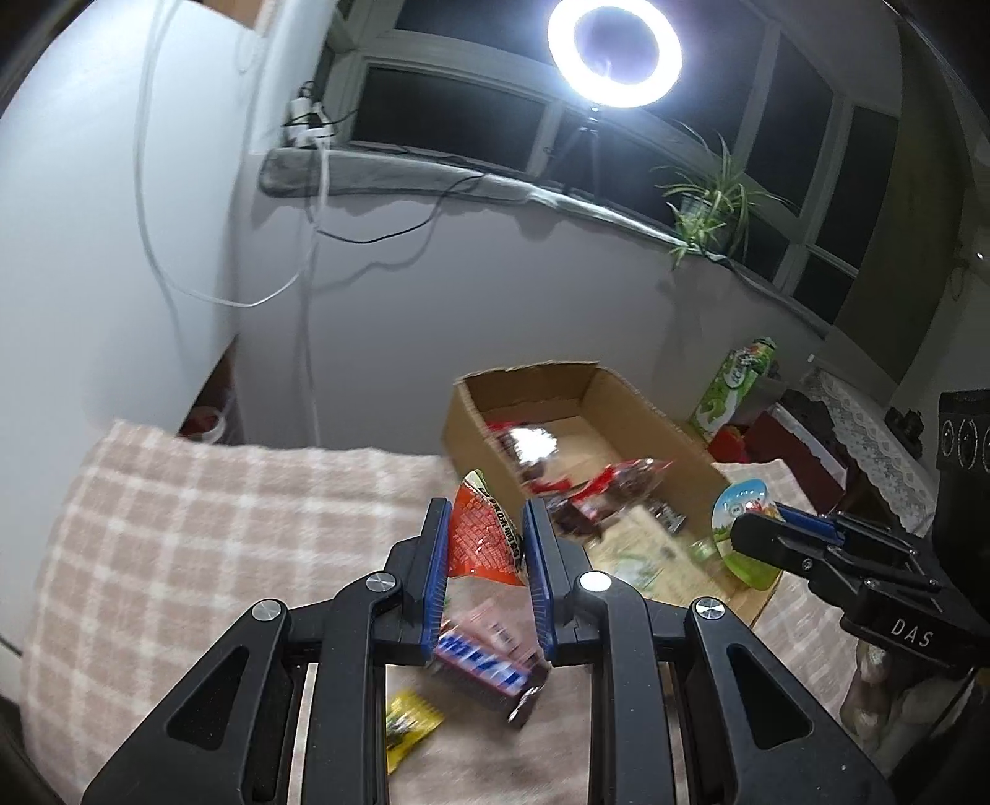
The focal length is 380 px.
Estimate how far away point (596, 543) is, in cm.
21.3
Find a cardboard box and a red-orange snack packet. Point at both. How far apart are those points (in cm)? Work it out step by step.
Cardboard box: at (643, 411), depth: about 33.4 cm
Red-orange snack packet: at (484, 537), depth: about 10.6 cm
Offset across the image: about 15.1 cm
Depth offset = 33.4 - 10.6 = 22.8 cm
Distance = sqrt(offset across the image^2 + depth offset^2) = sqrt(15.1^2 + 22.8^2) = 27.3 cm
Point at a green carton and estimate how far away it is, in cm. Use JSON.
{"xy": [736, 386], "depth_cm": 83.4}
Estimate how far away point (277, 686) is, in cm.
4.9
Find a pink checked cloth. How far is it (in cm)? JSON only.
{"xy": [185, 527], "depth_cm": 18.2}
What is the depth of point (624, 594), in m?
0.074
